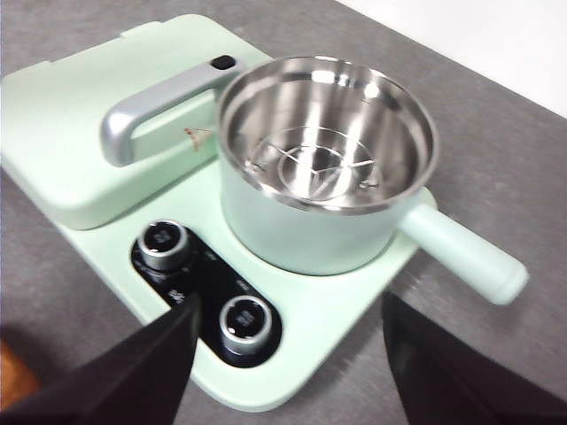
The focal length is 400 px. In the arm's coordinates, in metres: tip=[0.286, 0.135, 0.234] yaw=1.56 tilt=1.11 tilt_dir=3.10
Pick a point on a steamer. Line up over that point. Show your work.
Steamer: at (291, 310)
Spot straight below the gripper: below the image
Gap right in the image: about 0.011 m
Gap up in the image: about 0.078 m
Image right, in the arm's axes = (cos(yaw), sin(yaw)) = (cos(1.56), sin(1.56)) = (0.011, 1.000)
Image up, in the arm's axes = (-sin(yaw), cos(yaw)) = (-1.000, 0.011)
Move = gap right * image right + gap up * image up = 0.011 * (0.011, 1.000) + 0.078 * (-1.000, 0.011) = (-0.078, 0.012) m
Target = tip + move = (0.286, 0.135) + (-0.078, 0.012) = (0.208, 0.147) m
Distance to move = sqrt((-0.078)^2 + 0.012^2) = 0.079 m
Lined up to begin with (within 0.02 m)? 0.079 >= 0.02, so no
